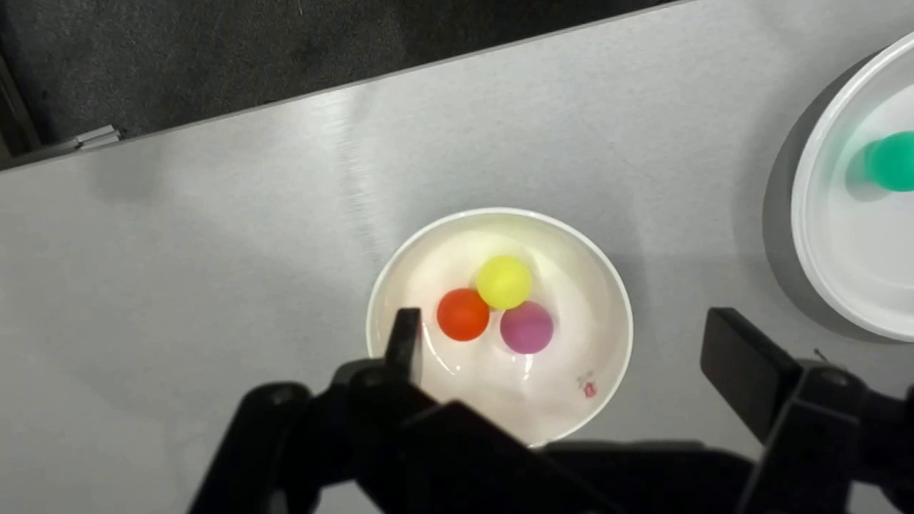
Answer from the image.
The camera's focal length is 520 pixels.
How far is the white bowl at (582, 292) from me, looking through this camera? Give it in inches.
~15.0 inches
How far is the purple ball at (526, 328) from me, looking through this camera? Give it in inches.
~14.6 inches
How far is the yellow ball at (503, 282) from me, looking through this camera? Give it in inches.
~14.4 inches
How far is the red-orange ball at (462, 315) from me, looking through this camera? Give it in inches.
~14.7 inches
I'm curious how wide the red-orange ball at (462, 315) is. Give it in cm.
~3.8 centimetres
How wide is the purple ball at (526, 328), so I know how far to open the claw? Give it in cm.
~3.8 centimetres
